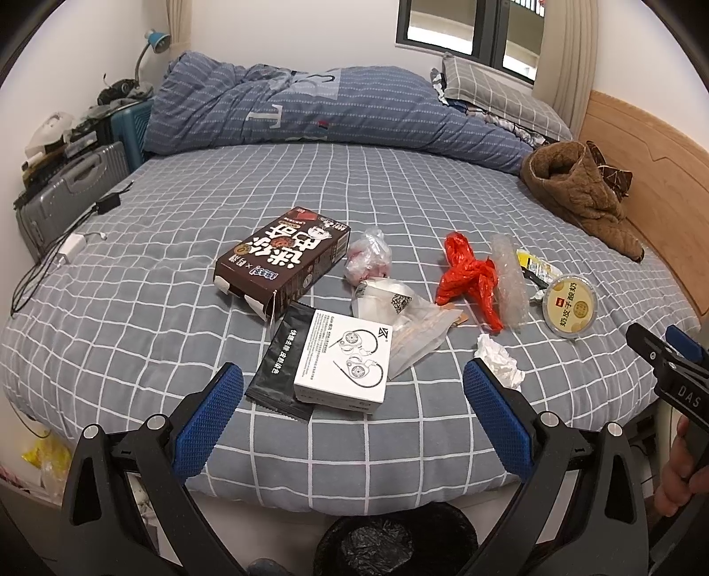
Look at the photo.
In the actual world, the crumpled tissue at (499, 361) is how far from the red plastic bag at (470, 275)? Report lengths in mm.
123mm
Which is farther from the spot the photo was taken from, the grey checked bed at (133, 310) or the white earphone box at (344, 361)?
The grey checked bed
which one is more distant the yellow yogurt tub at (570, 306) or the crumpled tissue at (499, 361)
The yellow yogurt tub
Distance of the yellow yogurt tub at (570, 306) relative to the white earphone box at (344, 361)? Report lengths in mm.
309mm
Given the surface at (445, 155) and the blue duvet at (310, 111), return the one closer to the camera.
The blue duvet at (310, 111)
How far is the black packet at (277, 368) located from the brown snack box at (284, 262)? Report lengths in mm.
112mm
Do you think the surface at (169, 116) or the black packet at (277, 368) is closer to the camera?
The black packet at (277, 368)
